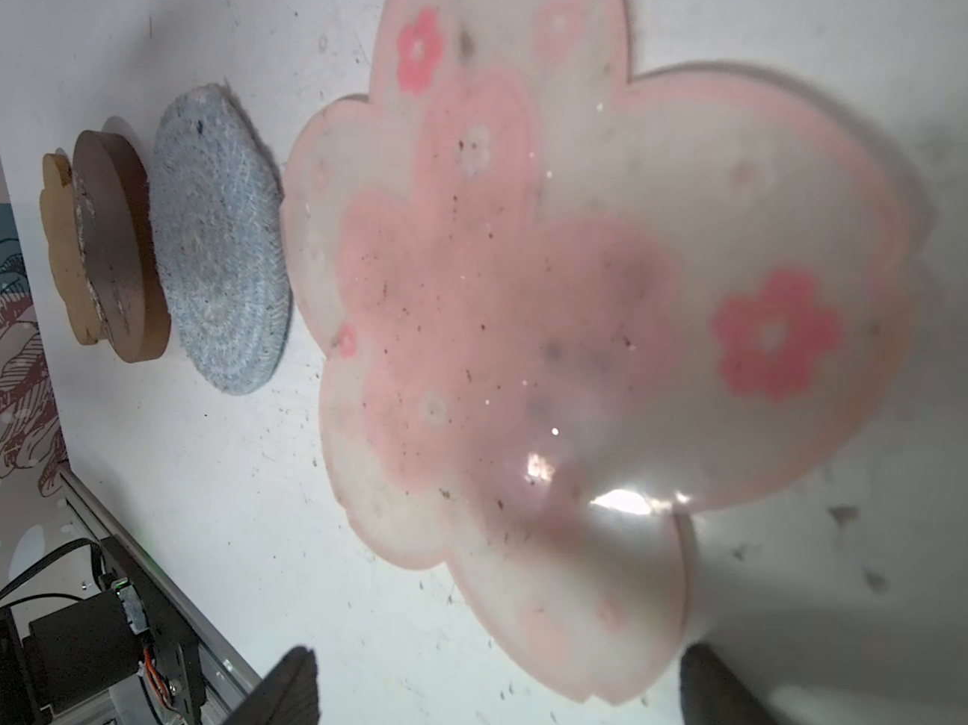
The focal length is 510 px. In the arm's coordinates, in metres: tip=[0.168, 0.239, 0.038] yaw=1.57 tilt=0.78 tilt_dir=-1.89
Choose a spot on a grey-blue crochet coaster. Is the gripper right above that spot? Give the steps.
Grey-blue crochet coaster: at (215, 196)
Where the gripper would land: (571, 605)
Offset right in the picture ≈ -0.147 m
Offset up in the picture ≈ 0.089 m
Picture right, in the arm's axes = (cos(yaw), sin(yaw)) = (cos(1.57), sin(1.57)) = (0.001, 1.000)
Picture up, in the arm's axes = (-sin(yaw), cos(yaw)) = (-1.000, 0.001)
Move = offset right × picture right + offset up × picture up = -0.147 × (0.001, 1.000) + 0.089 × (-1.000, 0.001) = (-0.089, -0.147) m
Goal = tip + move = (0.168, 0.239) + (-0.089, -0.147) = (0.079, 0.092) m
Length of the move = √((-0.089)² + (-0.147)²) = 0.172 m
Lined up (within 0.02 m)? 0.172 ≥ 0.02, so no
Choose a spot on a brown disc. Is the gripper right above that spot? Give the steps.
Brown disc: at (111, 184)
Where the gripper would land: (571, 605)
Offset right in the picture ≈ -0.247 m
Offset up in the picture ≈ 0.100 m
Picture right, in the arm's axes = (cos(yaw), sin(yaw)) = (cos(1.57), sin(1.57)) = (0.001, 1.000)
Picture up, in the arm's axes = (-sin(yaw), cos(yaw)) = (-1.000, 0.001)
Move = offset right × picture right + offset up × picture up = -0.247 × (0.001, 1.000) + 0.100 × (-1.000, 0.001) = (-0.100, -0.247) m
Goal = tip + move = (0.168, 0.239) + (-0.100, -0.247) = (0.068, -0.008) m
Length of the move = √((-0.100)² + (-0.247)²) = 0.266 m
Lined up (within 0.02 m)? 0.266 ≥ 0.02, so no
